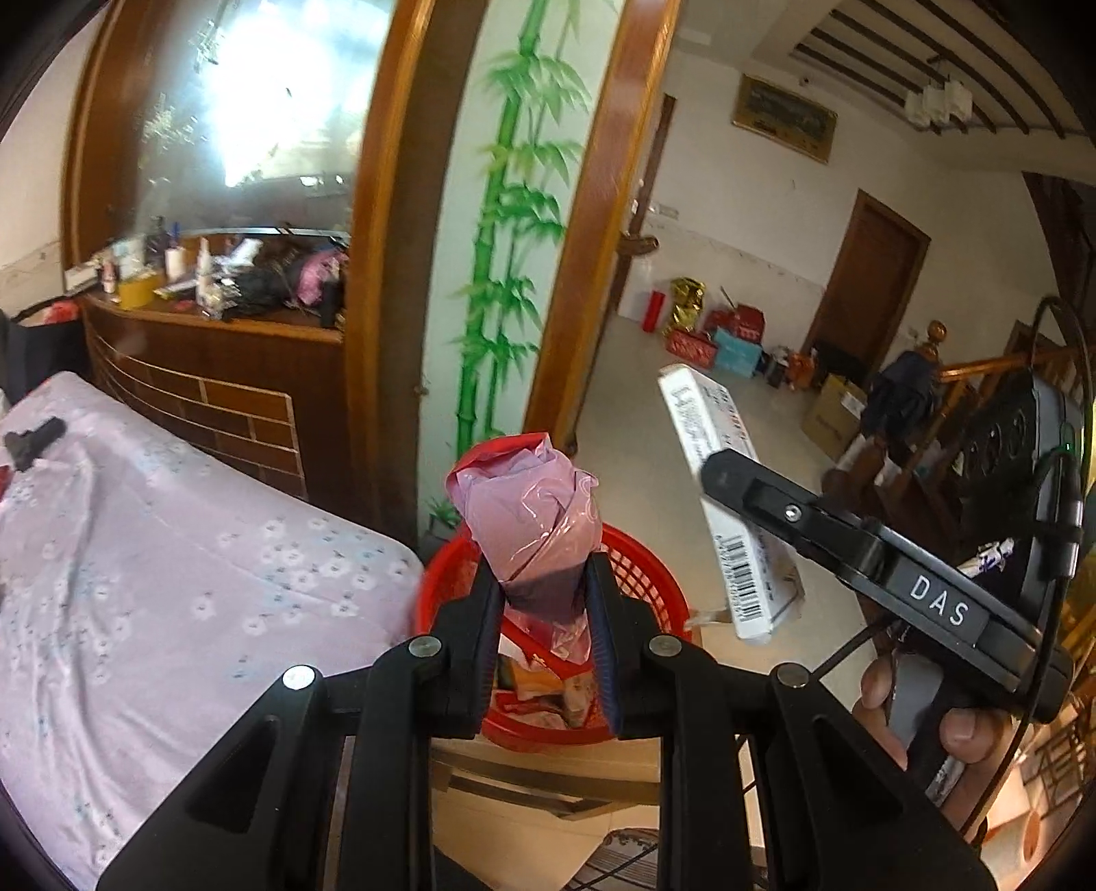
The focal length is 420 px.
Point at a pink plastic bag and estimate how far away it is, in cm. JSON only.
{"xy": [527, 506], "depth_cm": 11.2}
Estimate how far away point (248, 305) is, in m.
0.47
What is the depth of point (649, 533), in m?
1.64
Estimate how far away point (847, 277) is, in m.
3.05
